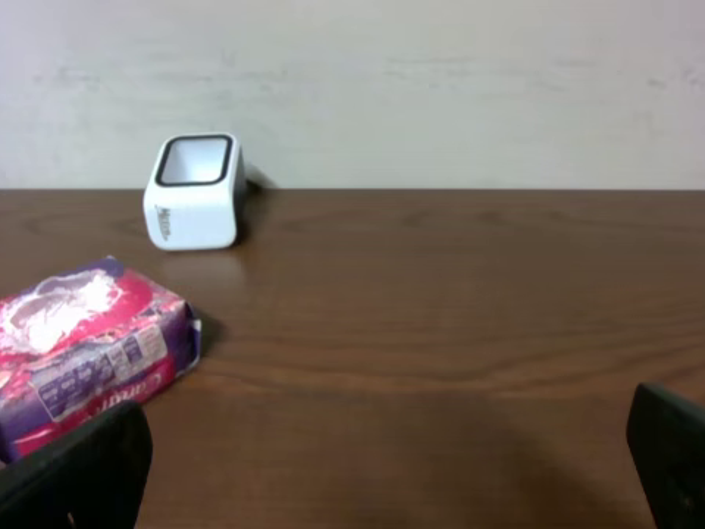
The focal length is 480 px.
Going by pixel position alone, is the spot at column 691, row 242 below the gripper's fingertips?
No.
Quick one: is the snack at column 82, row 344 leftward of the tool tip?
Yes.
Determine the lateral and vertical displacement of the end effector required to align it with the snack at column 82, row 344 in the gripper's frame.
Left by 17.5 centimeters and down by 8.9 centimeters.
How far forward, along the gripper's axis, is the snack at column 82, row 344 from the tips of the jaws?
16.1 centimeters.
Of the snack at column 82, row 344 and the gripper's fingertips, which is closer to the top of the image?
The snack at column 82, row 344.
